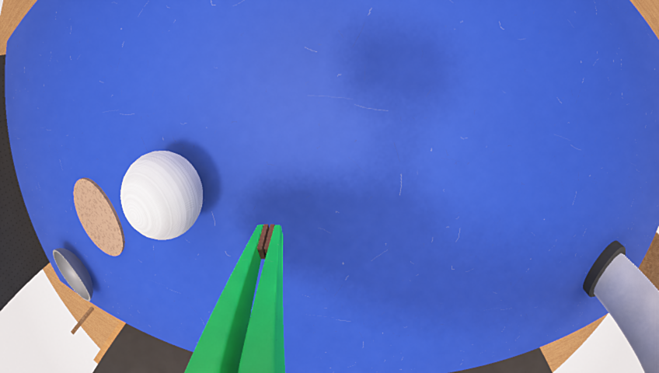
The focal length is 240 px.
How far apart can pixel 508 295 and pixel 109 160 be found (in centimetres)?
41.1

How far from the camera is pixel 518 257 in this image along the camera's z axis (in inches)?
6.63

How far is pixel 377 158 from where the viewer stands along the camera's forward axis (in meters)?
0.143

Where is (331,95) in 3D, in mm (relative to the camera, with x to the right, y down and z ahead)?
(1, -51, 131)

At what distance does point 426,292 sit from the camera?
18.4 cm

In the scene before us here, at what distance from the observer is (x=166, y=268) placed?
0.639 feet

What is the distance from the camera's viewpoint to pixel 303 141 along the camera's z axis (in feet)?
0.465

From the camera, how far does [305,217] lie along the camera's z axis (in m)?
0.162

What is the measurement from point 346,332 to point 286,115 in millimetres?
204

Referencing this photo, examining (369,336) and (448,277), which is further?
(369,336)

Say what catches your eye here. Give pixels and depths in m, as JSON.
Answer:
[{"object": "bowl", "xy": [72, 277], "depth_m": 0.224}, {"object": "ball", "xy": [162, 195], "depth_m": 0.108}, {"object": "coaster", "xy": [99, 217], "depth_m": 0.175}]

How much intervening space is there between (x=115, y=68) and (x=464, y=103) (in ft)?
0.843

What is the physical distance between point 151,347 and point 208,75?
2.489 ft

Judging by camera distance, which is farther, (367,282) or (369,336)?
(369,336)

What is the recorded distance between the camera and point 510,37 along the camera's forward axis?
10.5cm

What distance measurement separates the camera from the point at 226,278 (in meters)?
0.190

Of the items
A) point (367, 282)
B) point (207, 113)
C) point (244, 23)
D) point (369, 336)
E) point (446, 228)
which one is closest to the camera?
point (244, 23)

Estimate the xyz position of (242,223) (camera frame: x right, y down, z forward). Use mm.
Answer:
(-63, 27, 167)
